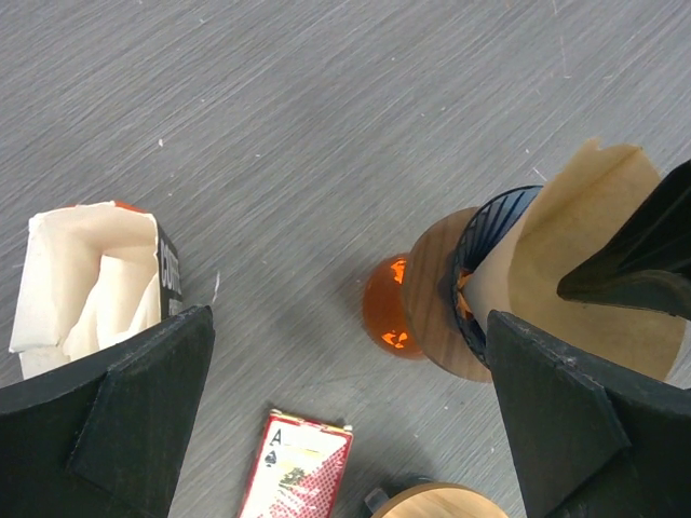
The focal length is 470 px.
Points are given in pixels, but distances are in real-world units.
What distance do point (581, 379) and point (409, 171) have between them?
34.2cm

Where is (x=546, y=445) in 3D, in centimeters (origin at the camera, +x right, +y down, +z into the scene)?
(4.5, 4.1, 10.2)

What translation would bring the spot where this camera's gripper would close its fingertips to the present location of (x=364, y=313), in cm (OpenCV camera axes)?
(1.5, 2.6, 23.9)

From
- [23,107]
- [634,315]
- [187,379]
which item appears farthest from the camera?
[23,107]

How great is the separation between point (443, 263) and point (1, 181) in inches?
12.79

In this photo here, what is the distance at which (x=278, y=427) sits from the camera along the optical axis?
344 millimetres

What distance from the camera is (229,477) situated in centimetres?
35.2

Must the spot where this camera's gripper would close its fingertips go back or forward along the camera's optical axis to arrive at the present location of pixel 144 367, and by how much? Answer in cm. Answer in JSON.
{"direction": "back", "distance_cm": 4.7}

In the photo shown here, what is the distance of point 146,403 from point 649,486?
0.096 m

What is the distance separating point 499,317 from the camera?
137 mm

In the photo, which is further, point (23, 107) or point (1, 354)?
point (23, 107)

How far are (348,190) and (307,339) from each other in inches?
5.10

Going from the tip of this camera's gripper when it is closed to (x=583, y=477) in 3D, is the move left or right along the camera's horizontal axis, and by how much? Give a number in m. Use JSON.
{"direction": "right", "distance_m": 0.044}

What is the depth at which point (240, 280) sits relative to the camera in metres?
0.372

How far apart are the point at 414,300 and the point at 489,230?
5.7 centimetres

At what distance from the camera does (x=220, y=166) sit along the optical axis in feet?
1.246

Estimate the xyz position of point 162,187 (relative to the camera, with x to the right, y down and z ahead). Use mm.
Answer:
(-143, -56, 368)

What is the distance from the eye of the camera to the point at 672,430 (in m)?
0.062

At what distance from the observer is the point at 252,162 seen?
0.385 metres

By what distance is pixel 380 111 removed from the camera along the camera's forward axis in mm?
414

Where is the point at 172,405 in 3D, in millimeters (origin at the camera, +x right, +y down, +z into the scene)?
(-44, 37, 118)

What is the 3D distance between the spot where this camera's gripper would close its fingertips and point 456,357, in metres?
0.123

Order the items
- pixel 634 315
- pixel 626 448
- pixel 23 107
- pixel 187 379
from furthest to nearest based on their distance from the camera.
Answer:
pixel 23 107, pixel 634 315, pixel 187 379, pixel 626 448

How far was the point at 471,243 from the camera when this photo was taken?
25.6cm

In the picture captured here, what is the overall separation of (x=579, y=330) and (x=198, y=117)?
0.319 metres

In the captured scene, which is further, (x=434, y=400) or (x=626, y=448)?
(x=434, y=400)

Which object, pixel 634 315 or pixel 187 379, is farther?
pixel 634 315
